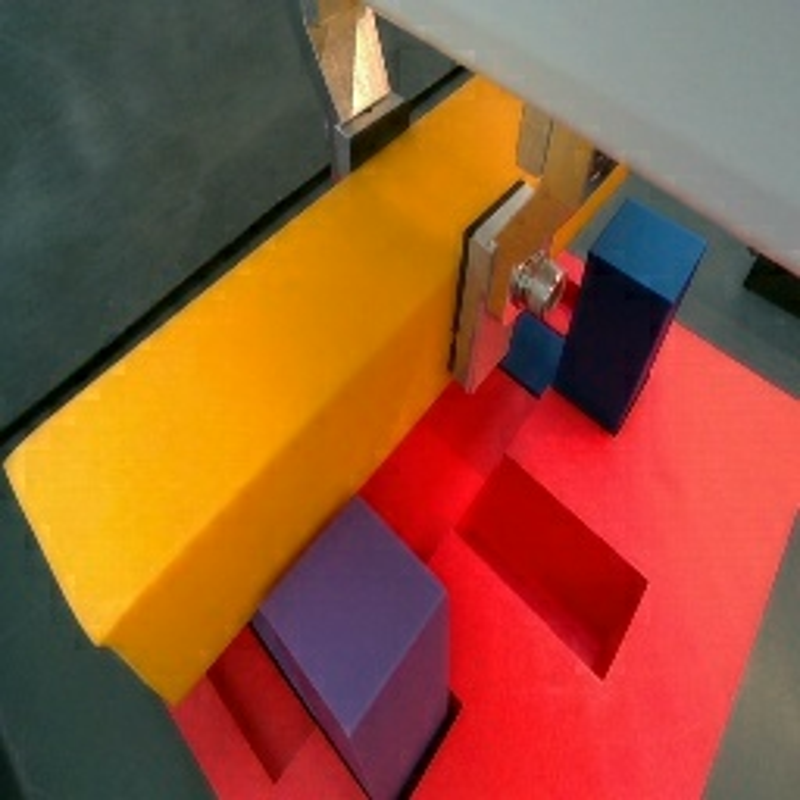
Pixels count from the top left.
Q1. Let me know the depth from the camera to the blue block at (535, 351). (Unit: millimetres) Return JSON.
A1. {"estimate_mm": 234}

